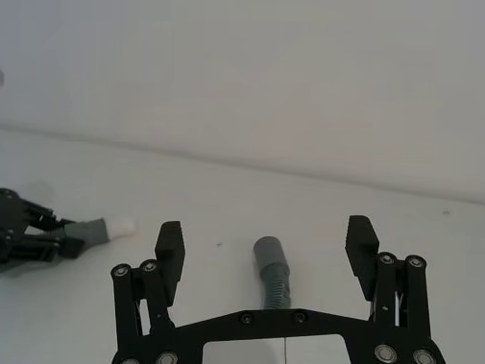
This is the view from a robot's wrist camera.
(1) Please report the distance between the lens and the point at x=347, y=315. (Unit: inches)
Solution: 12.2 in.
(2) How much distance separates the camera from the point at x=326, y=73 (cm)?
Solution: 40.1 cm.
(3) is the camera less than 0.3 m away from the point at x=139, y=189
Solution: No.
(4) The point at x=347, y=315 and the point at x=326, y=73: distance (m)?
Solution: 0.245 m.
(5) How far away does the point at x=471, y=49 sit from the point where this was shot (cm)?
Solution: 35.7 cm.
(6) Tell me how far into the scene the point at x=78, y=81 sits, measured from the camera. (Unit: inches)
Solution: 18.9 in.
